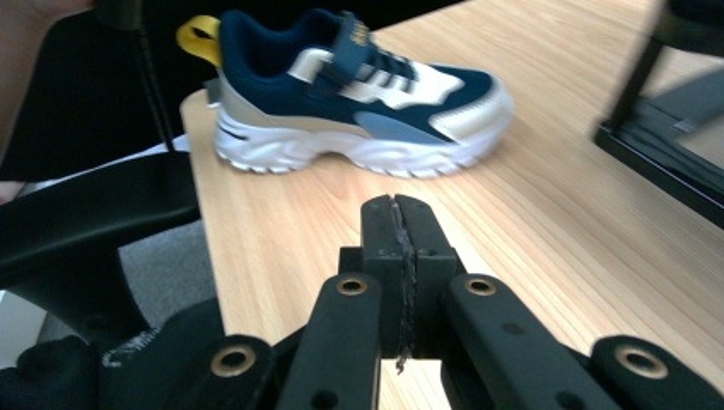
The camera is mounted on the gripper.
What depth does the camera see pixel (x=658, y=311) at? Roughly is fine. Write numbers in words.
nineteen centimetres
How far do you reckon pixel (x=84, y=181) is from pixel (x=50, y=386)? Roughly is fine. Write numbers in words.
seventeen centimetres
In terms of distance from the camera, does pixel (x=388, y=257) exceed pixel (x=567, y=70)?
no
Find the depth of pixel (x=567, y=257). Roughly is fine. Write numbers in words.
twenty-one centimetres
